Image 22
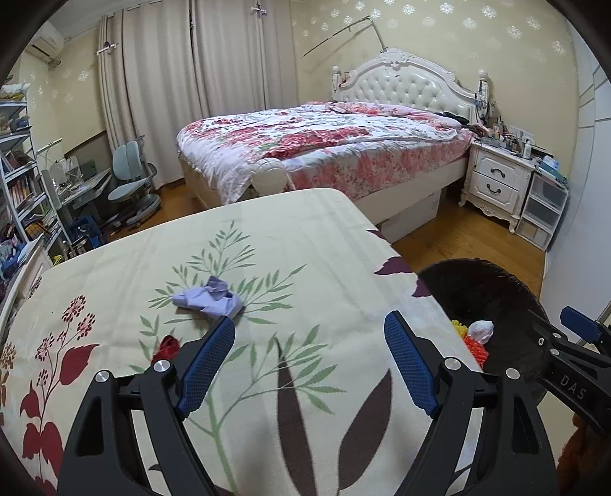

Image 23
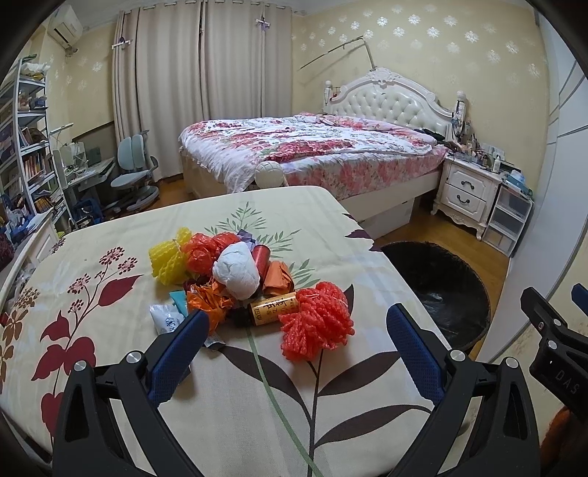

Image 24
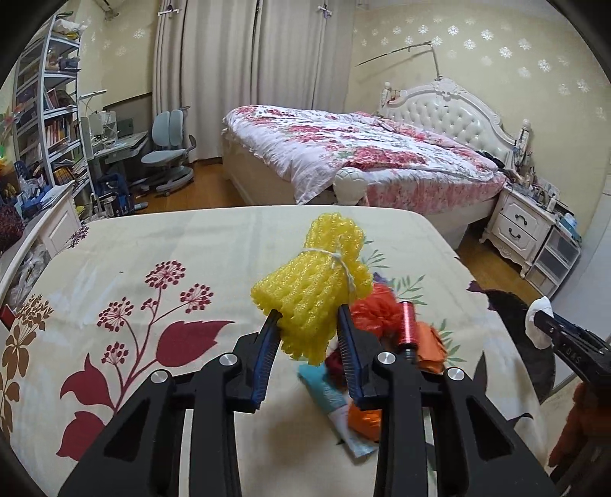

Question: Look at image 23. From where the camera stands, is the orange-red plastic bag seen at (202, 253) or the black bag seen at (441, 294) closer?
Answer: The orange-red plastic bag.

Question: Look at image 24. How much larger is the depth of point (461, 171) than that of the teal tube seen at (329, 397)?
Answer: Point (461, 171) sits 0.847 m further back.

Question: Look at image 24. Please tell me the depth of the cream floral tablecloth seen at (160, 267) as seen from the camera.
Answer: About 0.272 m from the camera.

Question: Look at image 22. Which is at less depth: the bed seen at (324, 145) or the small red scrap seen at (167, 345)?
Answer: Looks like the small red scrap.

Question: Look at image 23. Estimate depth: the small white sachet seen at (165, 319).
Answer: Depth: 0.188 m.

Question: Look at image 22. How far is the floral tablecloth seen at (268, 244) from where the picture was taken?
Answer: Estimated at 0.281 m.

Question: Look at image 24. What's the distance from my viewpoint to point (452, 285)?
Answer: About 0.288 m from the camera.

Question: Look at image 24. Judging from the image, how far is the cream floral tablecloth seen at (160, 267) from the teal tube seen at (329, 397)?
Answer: Around 0.260 m, point to point.

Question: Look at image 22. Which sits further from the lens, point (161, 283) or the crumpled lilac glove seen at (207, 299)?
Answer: Point (161, 283) is the more distant one.

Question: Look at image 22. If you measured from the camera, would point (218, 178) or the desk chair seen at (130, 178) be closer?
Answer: Point (218, 178) is closer to the camera.

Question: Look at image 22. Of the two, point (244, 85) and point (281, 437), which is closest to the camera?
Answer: Point (281, 437), by the look of it.

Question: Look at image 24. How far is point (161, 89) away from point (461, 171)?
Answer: That's roughly 2.827 m.

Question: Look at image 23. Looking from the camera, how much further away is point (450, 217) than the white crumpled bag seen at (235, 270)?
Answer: Depth difference is 1.423 m.

